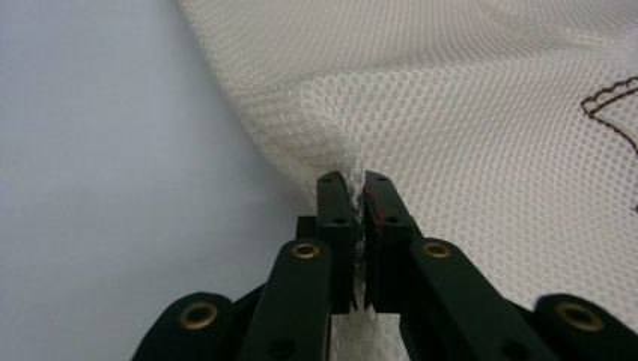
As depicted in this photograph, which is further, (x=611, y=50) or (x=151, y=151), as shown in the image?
(x=611, y=50)

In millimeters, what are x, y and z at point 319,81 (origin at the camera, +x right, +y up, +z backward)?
(0, 39, -130)

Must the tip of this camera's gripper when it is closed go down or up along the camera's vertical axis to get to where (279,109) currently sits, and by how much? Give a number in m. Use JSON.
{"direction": "up", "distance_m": 0.033}

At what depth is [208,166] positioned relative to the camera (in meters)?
0.141

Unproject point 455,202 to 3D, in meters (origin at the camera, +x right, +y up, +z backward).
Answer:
(0.060, -0.009, -0.143)

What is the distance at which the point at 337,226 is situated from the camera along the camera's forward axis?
7.8 cm

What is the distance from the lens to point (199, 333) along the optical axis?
5.4 centimetres

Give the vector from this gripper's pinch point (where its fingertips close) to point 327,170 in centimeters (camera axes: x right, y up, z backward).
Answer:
(-0.7, 1.1, -0.4)

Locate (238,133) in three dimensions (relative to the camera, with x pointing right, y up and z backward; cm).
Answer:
(-3.7, 2.2, -15.1)

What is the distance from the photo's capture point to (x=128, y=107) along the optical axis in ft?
0.490

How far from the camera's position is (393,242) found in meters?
0.078

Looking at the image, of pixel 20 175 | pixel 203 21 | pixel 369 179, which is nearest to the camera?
pixel 369 179

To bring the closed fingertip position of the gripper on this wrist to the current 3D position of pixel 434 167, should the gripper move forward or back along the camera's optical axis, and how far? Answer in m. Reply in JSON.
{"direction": "forward", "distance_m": 0.034}

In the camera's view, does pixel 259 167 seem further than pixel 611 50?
No

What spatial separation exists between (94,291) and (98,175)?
0.047m

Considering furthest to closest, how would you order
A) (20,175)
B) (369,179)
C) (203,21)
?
1. (203,21)
2. (20,175)
3. (369,179)

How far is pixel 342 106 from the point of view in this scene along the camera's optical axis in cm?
13.5

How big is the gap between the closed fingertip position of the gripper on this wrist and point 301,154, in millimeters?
24

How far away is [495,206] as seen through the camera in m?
0.151

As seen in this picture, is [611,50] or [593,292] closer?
[593,292]

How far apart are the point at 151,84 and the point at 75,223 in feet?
0.236

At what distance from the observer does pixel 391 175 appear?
0.137 m

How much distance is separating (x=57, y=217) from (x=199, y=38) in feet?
0.340

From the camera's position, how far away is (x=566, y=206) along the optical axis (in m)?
0.162

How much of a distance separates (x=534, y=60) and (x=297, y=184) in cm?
15.0

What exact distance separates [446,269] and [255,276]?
78 millimetres

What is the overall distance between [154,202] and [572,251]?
0.608 ft
